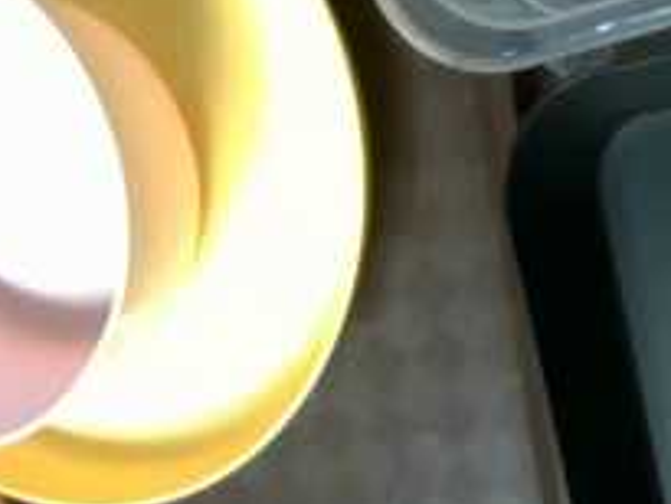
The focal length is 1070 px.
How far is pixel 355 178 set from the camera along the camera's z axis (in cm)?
26.3

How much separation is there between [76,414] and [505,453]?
0.130 metres

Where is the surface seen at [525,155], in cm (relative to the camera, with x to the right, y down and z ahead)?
(3.9, -2.0, 21.8)

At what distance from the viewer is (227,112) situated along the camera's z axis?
0.949 ft

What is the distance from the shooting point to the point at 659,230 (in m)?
0.242

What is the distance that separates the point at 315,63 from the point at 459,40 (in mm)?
118

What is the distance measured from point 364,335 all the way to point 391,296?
0.044 feet

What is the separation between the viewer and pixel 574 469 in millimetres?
224

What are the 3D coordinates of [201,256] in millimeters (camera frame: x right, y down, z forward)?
(-33, 2, 299)

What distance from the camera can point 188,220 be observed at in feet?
0.941

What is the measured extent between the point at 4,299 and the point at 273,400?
0.292 ft

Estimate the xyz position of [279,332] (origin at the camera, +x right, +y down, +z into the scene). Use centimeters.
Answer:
(-1.3, 2.1, 29.2)

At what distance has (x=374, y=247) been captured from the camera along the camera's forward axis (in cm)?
27.8

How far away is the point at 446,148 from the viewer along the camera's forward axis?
0.265 m

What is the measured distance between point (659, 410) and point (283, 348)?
3.97 inches

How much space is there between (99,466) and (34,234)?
6.8 cm

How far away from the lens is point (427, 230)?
27.1 cm

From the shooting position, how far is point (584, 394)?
0.769 feet
